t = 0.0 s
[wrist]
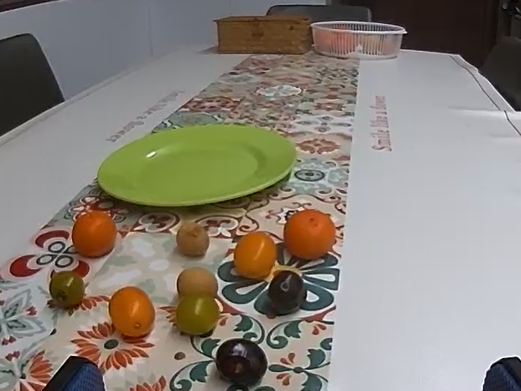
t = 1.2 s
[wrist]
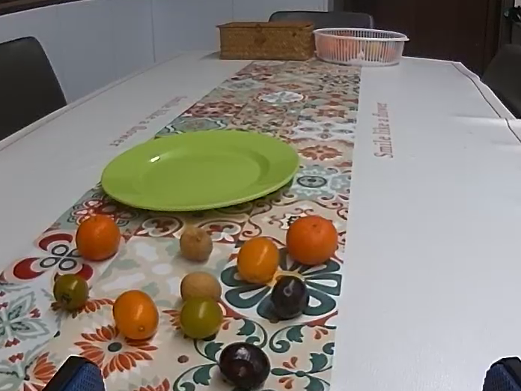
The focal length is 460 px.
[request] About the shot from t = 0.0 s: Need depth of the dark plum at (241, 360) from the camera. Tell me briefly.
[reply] 9.8 inches, roughly.
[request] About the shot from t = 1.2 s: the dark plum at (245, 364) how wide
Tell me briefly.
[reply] Around 1.2 inches, I'd say.
